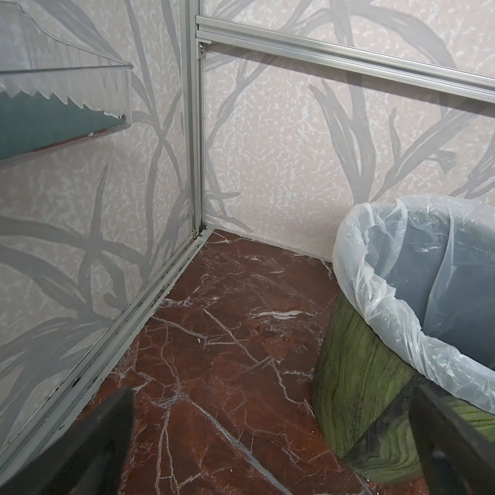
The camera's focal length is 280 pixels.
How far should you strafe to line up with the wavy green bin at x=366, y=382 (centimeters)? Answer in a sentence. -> The lateral move that lines the hand up with the wavy green bin at x=366, y=382 is 9.8 cm to the right.
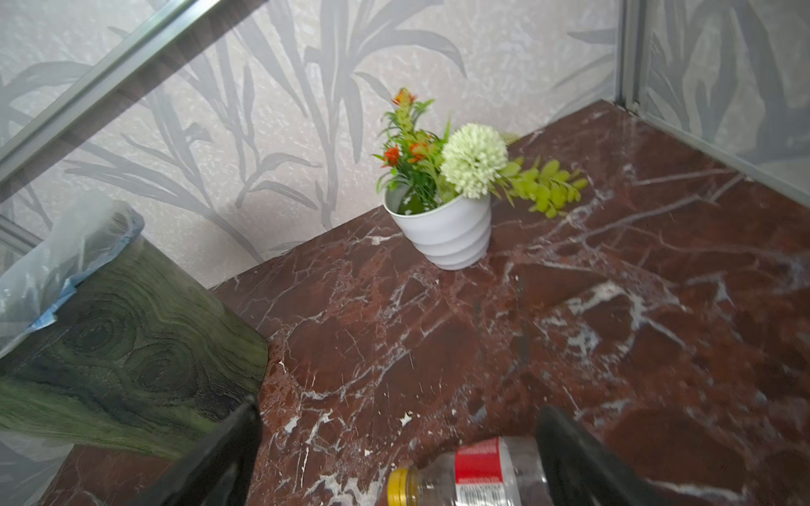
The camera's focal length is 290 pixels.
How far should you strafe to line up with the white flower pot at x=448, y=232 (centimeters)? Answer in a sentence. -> The lateral move that lines the hand up with the white flower pot at x=448, y=232 is 6.5 cm to the right.
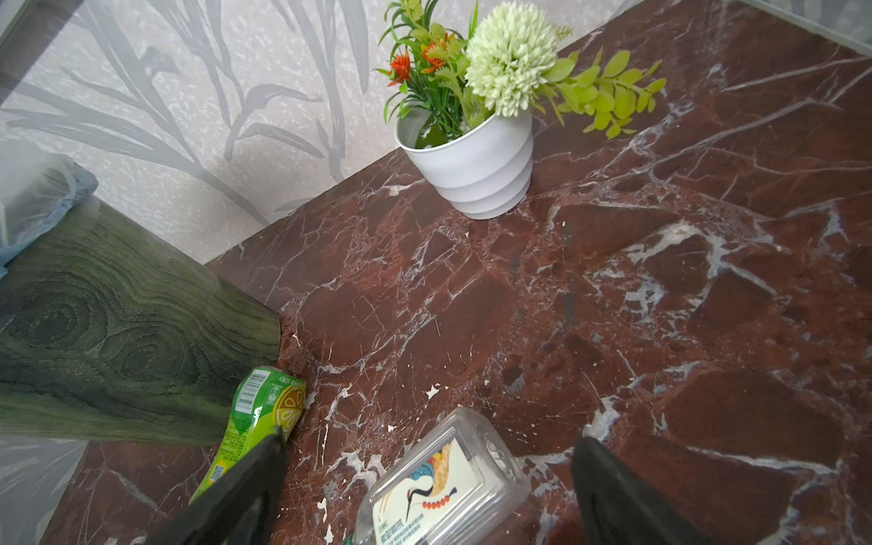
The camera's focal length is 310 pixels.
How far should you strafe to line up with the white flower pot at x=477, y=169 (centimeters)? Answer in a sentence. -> The lateral move that lines the hand up with the white flower pot at x=477, y=169 is 5.0 cm to the right.
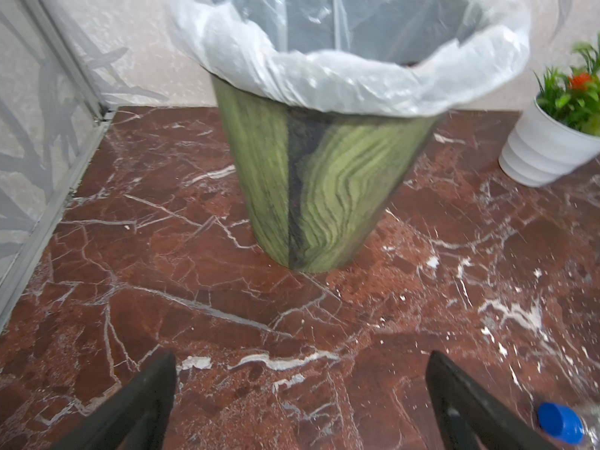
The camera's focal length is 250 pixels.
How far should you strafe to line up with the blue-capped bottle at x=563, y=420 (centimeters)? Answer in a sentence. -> The lateral move that lines the hand up with the blue-capped bottle at x=563, y=420 is 26.1 cm to the right.
